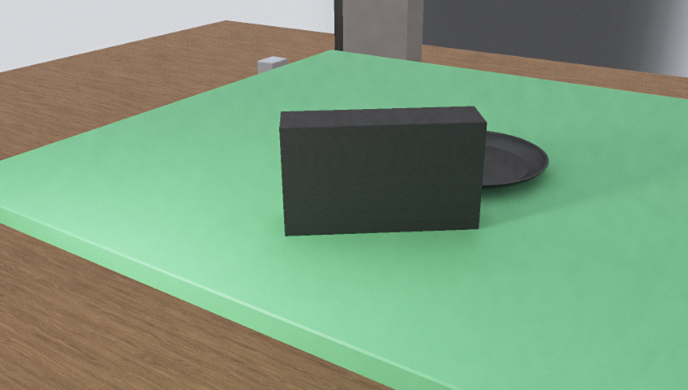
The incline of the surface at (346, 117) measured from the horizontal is 0°.
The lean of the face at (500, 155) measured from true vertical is 90°.
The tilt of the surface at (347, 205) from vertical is 0°.
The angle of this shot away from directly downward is 65°.
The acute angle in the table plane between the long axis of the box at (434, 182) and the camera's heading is 87°.
